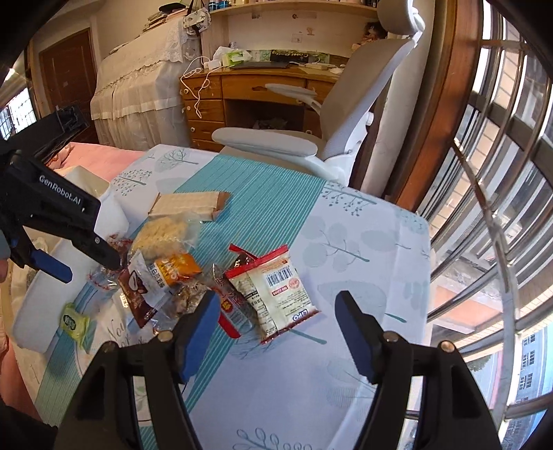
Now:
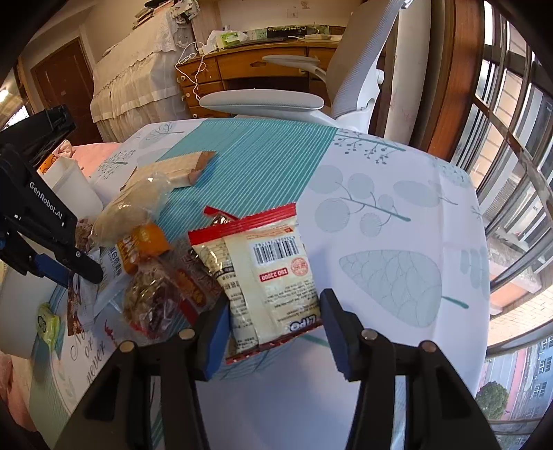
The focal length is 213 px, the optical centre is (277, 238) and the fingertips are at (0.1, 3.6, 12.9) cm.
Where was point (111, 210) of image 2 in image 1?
[149, 236]
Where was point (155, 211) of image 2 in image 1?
[188, 241]
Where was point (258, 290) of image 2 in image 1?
[272, 300]
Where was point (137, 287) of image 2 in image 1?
[185, 296]
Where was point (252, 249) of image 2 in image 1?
[265, 278]
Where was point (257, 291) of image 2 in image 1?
[272, 301]
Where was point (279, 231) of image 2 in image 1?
[279, 263]
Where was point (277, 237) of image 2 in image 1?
[279, 268]
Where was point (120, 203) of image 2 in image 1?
[156, 231]
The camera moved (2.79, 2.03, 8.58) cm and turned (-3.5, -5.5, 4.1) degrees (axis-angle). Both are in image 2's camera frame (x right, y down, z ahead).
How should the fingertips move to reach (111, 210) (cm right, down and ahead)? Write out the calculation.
In image 1: (149, 236)
Lens distortion: too large to triangulate
Depth ≈ 15.9 cm
Right of the camera ≈ -16.2 cm
Down from the camera ≈ -2.7 cm
From the fingertips = (right, down, depth) − fingertips = (-16.2, -2.7, 15.9) − (0.1, 3.6, 12.9) = (-16.3, -6.3, 3.0) cm
Between the fingers? no
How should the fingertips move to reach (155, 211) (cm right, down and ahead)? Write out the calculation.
In image 1: (188, 241)
Lens distortion: too large to triangulate
Depth ≈ 16.2 cm
Right of the camera ≈ -10.6 cm
Down from the camera ≈ -2.4 cm
From the fingertips = (right, down, depth) − fingertips = (-10.6, -2.4, 16.2) − (0.1, 3.6, 12.9) = (-10.7, -6.0, 3.3) cm
Between the fingers? no
